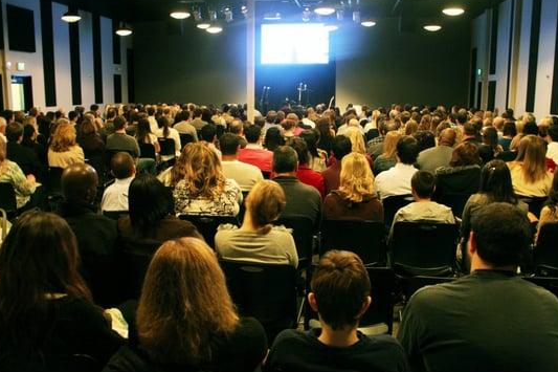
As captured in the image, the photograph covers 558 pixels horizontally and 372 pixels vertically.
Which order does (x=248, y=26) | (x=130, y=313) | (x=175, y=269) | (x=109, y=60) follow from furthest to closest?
(x=109, y=60) → (x=248, y=26) → (x=130, y=313) → (x=175, y=269)

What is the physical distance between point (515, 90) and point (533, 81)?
4.44ft

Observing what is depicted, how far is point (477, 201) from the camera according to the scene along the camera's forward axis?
12.9 ft

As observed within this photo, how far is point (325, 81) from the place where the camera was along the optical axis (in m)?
21.3

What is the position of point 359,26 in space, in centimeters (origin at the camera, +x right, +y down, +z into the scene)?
(299, -591, 2092)

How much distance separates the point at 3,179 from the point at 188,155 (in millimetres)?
2188

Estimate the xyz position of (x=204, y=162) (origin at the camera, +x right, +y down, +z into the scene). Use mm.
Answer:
(-569, -177, 4337)

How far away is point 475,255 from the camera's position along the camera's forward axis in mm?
2202

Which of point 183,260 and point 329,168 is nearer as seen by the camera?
point 183,260

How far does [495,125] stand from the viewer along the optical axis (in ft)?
30.5

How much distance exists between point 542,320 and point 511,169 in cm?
343

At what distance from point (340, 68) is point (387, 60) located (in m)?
1.77

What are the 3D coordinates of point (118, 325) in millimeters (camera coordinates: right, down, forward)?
(-689, 599, 2445)

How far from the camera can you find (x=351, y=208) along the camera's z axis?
436cm

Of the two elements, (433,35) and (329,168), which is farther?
(433,35)

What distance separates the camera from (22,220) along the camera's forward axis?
2.19 metres

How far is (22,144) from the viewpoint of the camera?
7.52 metres

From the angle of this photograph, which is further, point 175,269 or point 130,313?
point 130,313

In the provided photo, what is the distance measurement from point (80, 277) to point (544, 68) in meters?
11.8

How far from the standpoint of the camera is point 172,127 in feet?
35.2

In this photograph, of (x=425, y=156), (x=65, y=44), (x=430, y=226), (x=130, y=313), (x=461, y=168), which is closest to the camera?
(x=130, y=313)

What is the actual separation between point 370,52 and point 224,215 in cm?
1806

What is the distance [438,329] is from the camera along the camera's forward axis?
6.78 ft
